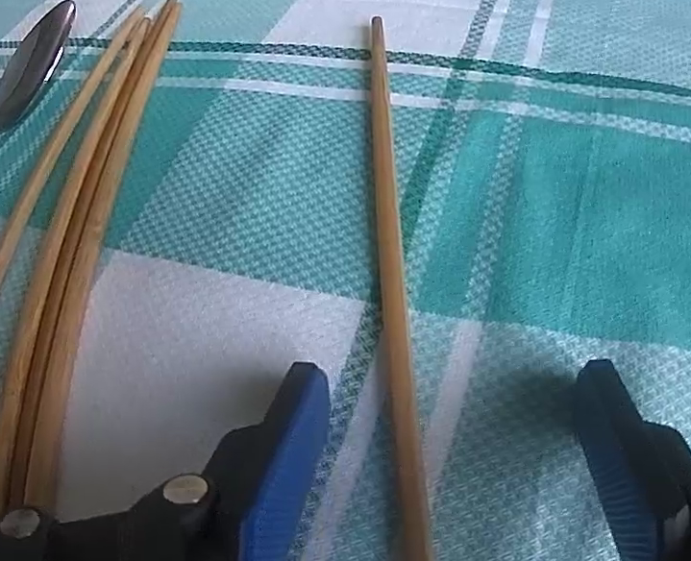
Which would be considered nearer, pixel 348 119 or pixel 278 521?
pixel 278 521

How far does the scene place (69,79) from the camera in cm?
22.2

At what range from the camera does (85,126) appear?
0.651 feet

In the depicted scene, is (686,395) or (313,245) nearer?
(686,395)

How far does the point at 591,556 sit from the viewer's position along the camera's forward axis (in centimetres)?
9.9

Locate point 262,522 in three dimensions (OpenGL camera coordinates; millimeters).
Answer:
(-13, -34, -79)

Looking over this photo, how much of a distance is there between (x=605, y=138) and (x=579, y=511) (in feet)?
0.351

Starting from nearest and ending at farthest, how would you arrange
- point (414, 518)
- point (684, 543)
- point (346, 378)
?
1. point (684, 543)
2. point (414, 518)
3. point (346, 378)

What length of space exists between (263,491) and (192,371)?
0.061 m

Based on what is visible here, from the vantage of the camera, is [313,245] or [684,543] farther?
[313,245]

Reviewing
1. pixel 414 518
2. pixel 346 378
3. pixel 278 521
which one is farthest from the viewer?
pixel 346 378

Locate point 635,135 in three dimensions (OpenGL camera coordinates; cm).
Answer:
(8.5, 4.2, -15.6)

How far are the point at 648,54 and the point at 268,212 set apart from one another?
0.140 m

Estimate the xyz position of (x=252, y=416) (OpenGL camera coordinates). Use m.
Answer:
(-0.021, -0.030, -0.129)

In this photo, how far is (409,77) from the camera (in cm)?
18.6

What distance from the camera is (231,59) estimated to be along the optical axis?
20.8cm

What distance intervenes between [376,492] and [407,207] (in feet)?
0.243

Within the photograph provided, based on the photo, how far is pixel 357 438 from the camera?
0.123 m

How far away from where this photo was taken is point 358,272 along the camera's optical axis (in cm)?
14.5

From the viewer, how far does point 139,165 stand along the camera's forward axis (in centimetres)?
18.2

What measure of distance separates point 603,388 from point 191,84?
0.172m

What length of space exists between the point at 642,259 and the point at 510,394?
1.93 inches

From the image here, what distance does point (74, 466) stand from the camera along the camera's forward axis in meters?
0.128
